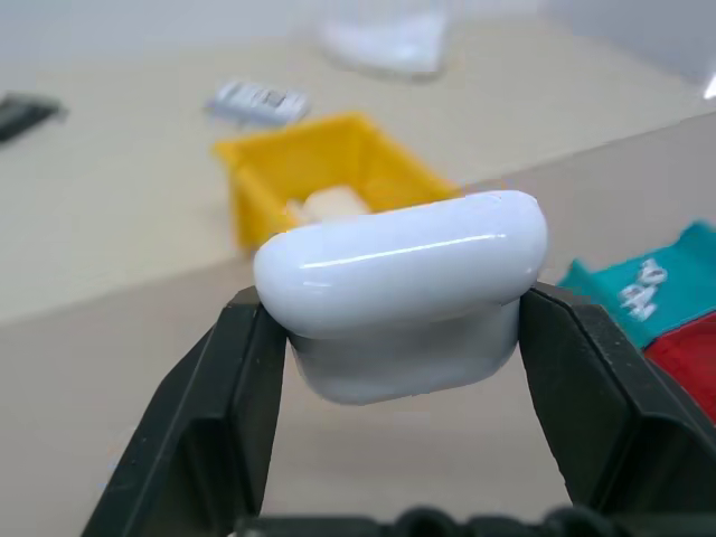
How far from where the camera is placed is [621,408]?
0.200 feet

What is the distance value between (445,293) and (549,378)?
0.086ft

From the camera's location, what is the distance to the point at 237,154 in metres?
0.28

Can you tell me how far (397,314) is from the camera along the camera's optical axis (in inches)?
3.00

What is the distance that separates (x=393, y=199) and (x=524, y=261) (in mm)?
239

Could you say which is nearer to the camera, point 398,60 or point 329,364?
point 329,364

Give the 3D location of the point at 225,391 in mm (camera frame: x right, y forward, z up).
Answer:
(-19, 63, -17)

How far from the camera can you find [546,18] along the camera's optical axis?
79.3 centimetres

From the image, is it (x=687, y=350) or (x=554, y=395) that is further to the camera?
(x=687, y=350)

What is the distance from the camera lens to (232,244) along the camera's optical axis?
30.5 cm

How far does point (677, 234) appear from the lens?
1.220ft

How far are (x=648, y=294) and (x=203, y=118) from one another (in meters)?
0.42

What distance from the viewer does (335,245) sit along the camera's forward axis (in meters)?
0.08

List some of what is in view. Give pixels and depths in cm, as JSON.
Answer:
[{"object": "white case", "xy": [403, 285], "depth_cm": 7.4}]

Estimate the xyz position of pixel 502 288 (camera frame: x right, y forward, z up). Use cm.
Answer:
(2.6, 7.6, -0.3)

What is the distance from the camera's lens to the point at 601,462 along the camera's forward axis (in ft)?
0.21
